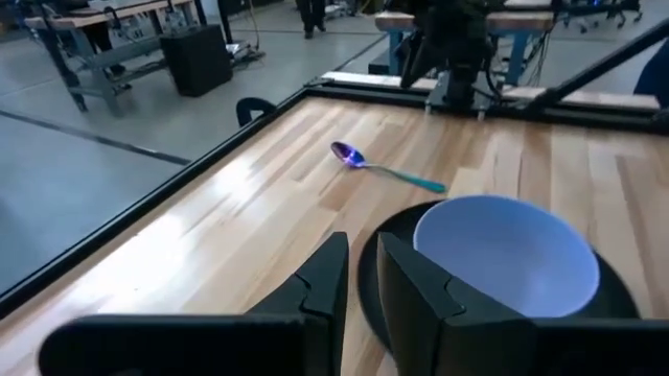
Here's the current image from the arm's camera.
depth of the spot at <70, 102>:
389.0 cm
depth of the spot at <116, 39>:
364.3 cm
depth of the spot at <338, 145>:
60.1 cm
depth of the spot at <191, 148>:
271.5 cm
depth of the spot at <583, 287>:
27.4 cm
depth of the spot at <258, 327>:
3.6 cm
